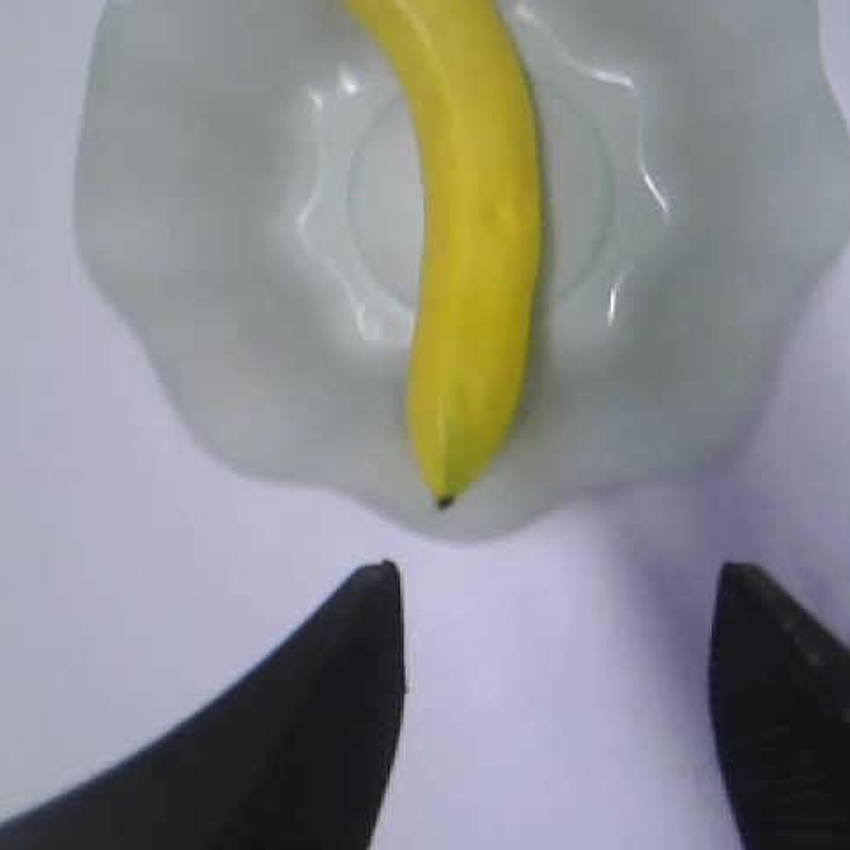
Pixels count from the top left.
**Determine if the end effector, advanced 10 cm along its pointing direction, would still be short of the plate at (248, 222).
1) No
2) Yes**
2

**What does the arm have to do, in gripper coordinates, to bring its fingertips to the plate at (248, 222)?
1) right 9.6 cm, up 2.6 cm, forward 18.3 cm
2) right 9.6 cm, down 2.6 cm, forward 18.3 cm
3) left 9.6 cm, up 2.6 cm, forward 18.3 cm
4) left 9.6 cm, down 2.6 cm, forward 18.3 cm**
3

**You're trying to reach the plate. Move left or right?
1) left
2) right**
1

